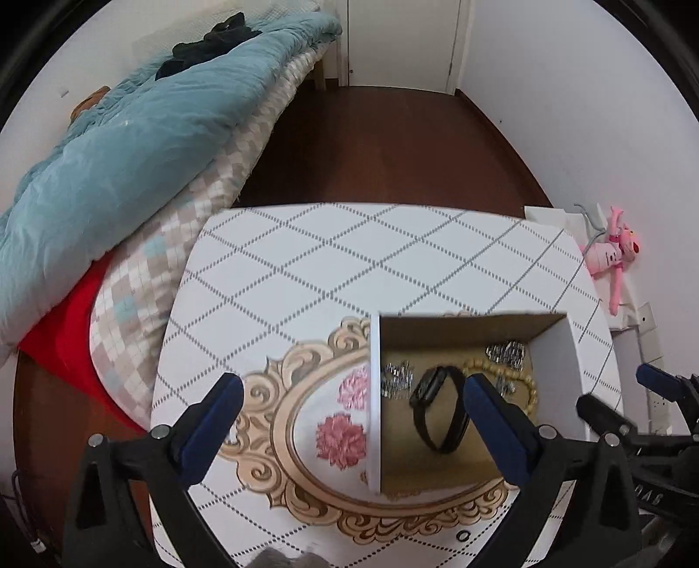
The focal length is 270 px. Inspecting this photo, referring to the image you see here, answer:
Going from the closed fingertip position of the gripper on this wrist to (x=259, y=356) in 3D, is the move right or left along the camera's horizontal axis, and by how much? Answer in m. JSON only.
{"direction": "left", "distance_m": 0.085}

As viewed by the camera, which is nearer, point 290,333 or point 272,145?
point 290,333

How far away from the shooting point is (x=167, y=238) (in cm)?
28.3

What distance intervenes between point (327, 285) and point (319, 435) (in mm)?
143

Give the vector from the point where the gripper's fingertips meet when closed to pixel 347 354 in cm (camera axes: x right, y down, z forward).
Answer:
(-0.4, 1.7, 10.5)

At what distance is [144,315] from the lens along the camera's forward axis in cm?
24.5

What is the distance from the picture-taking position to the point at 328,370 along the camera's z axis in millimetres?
229

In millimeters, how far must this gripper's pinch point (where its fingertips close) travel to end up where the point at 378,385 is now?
35

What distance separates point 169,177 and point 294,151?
99.6 centimetres

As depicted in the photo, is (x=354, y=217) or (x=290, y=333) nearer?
(x=290, y=333)

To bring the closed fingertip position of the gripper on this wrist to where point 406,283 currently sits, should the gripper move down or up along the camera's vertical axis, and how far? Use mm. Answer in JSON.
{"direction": "up", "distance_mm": 48}

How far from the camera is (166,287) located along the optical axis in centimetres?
27.6

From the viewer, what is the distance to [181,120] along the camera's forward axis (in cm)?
25.9

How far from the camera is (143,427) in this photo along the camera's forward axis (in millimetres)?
238

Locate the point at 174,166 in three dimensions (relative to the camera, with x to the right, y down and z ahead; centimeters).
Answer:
(-24.1, -17.6, 27.3)

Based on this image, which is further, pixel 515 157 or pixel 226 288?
pixel 515 157

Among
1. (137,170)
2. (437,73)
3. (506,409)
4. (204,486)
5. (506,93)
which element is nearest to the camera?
(506,409)

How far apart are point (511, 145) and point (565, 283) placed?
1.29 metres

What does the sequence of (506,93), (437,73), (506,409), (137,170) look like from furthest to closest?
1. (437,73)
2. (506,93)
3. (137,170)
4. (506,409)

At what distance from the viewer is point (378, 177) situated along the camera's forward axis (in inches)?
40.27

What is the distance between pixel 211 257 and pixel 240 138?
295 millimetres

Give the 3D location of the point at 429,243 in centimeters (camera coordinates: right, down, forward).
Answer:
(8.9, -6.1, 29.5)

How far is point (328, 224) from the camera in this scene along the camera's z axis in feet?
1.01

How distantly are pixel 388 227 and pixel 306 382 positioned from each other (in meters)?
0.19

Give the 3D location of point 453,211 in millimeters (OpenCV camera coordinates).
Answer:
(132, -111, 321)

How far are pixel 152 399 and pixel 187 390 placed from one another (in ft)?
0.24

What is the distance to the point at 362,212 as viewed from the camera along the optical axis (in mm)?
316
